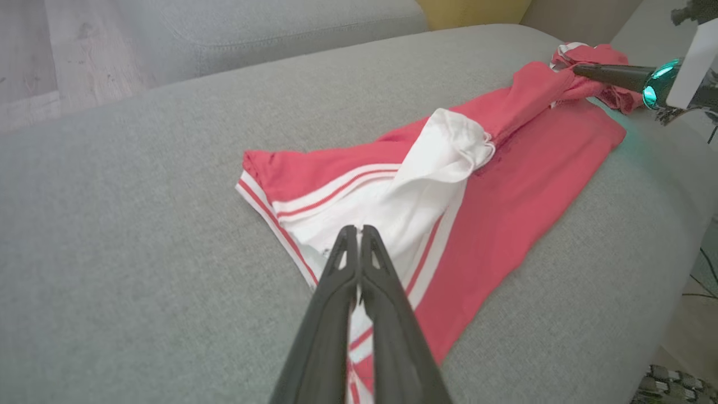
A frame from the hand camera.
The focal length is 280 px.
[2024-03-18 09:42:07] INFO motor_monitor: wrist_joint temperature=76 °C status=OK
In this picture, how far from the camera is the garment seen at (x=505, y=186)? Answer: Around 24.3 centimetres.
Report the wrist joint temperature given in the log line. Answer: The wrist joint temperature is 76 °C.
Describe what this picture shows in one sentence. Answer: A red and white striped piece of fabric lies crumpled on a grey upholstered surface, with one gripper in the foreground and another at the upper right touching the fabric's far end.
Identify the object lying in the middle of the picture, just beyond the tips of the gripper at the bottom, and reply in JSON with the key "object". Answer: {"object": "red and white cloth"}
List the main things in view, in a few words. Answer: Red and white cloth, grey upholstered surface, two grippers
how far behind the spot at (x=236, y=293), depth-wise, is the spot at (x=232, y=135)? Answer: Around 7.0 centimetres.
